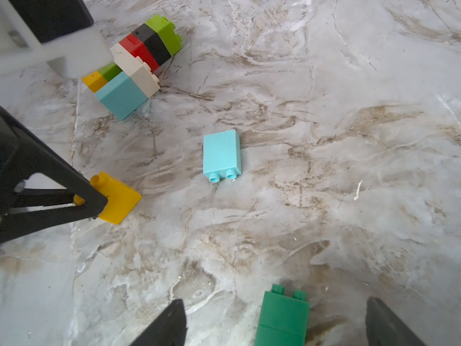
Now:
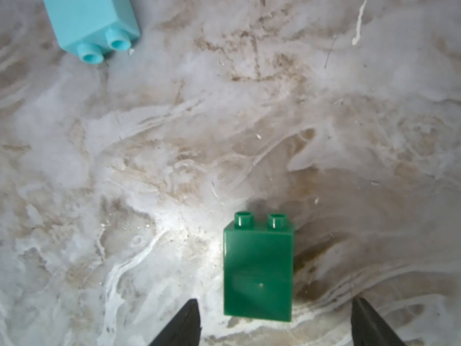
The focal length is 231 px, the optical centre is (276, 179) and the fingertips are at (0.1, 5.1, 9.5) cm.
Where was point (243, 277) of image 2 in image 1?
[270, 330]
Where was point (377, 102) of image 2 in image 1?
[367, 232]
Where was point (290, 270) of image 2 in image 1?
[303, 338]
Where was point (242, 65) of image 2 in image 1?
[292, 198]
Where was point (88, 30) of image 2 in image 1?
[219, 168]
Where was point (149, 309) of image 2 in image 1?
out of view
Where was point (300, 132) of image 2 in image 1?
[320, 241]
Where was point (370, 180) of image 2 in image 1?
[363, 280]
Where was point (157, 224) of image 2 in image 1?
[216, 284]
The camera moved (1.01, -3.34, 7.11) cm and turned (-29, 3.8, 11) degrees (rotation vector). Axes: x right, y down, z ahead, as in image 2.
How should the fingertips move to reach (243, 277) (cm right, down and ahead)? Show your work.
In image 1: (270, 330)
Lens distortion: small
With the camera's turn undone = (270, 330) rotated by (29, -3.8, -11) degrees = (271, 196)
Shift in y = 196 - 277 = -81 px
Pixels from centre = 196 - 179 = 17 px
Depth = (focal length · move down - pixels from centre · move ahead) / shift = (231 · (-3.34) - 17 · 7.11) / (-81) = (-771.54 - 120.87) / (-81) = -892.41 / (-81) = 11.0 cm
Right of the camera ≈ -1.6 cm
Down from the camera ≈ 4.3 cm
Offset = (right, down, depth) - fingertips = (-1.6, 4.3, 11.0) - (0.1, 5.1, 9.5) = (-1.7, -0.8, 1.5) cm
Between the fingers? no
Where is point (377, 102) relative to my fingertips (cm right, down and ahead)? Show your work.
In image 1: (367, 232)
Lens distortion: small
With the camera's turn undone = (367, 232) rotated by (29, -3.8, -11) degrees = (349, 96)
Shift in x = 349 - 377 = -28 px
Pixels from centre = 349 - 276 = 73 px
Depth = (focal length · move right - pixels from centre · move ahead) / shift = (231 · 1.01 - 73 · 7.11) / (-28) = (233.31 - 519.03) / (-28) = -285.72 / (-28) = 10.2 cm
Right of the camera ≈ 4.4 cm
Down from the camera ≈ -3.2 cm
Offset = (right, down, depth) - fingertips = (4.4, -3.2, 10.2) - (0.1, 5.1, 9.5) = (4.3, -8.3, 0.7) cm
Between the fingers? no
